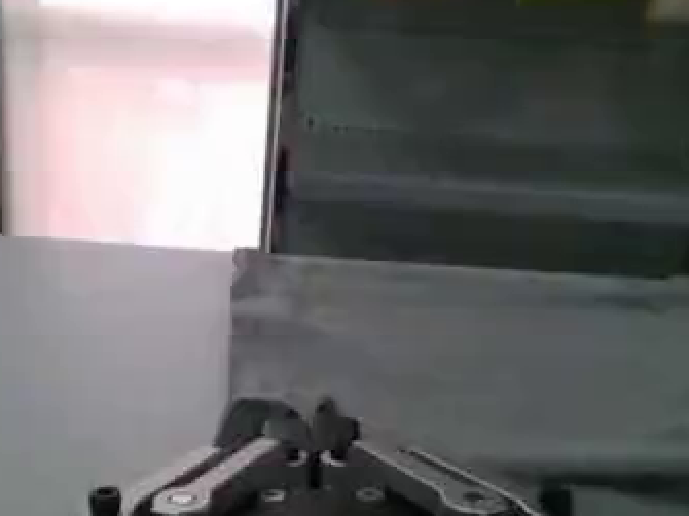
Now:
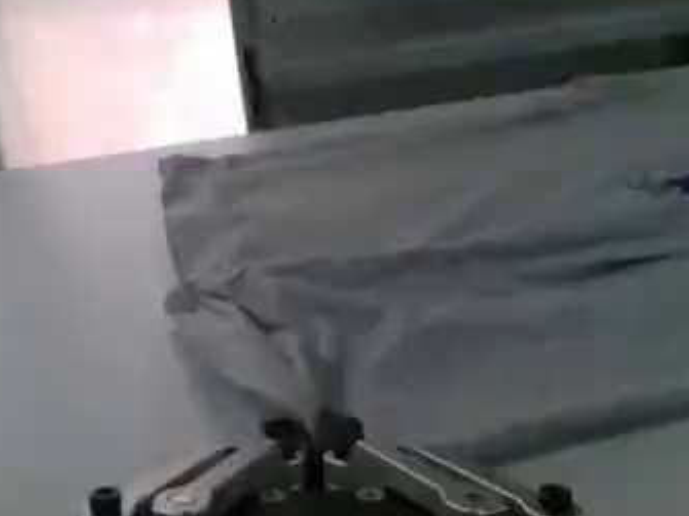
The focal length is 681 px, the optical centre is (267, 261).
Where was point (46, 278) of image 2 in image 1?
[13, 391]
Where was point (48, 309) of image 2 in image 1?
[5, 437]
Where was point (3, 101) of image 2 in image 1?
[25, 139]
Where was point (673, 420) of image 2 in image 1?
out of view
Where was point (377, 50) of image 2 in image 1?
[409, 179]
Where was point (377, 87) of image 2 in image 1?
[398, 210]
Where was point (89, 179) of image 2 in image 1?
[90, 269]
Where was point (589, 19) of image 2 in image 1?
[623, 196]
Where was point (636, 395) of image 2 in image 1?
out of view
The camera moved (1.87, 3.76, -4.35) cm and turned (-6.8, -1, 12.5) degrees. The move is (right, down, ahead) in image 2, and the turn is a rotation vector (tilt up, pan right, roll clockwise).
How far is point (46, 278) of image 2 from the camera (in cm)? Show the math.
Match in image 1: (13, 391)
Lens distortion: small
Corrected for the turn = (13, 391) rotated by (6.8, 1, -12.5) degrees = (56, 358)
Disparity in y = 358 - 278 = 80 px
Pixels from centre = 358 - 261 = 97 px
Depth = (focal length * move down - pixels from centre * move ahead) / disparity = (681 * 3.76 - 97 * (-4.35)) / 80 = (2560.56 - (-421.95)) / 80 = 2982.51 / 80 = 37.3 cm
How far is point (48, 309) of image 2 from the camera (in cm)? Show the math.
Match in image 1: (5, 437)
Lens distortion: small
Corrected for the turn = (5, 437) rotated by (6.8, 1, -12.5) degrees = (60, 402)
Disparity in y = 402 - 309 = 93 px
Pixels from centre = 402 - 261 = 141 px
Depth = (focal length * move down - pixels from centre * move ahead) / disparity = (681 * 3.76 - 141 * (-4.35)) / 93 = (2560.56 - (-613.35)) / 93 = 3173.91 / 93 = 34.1 cm
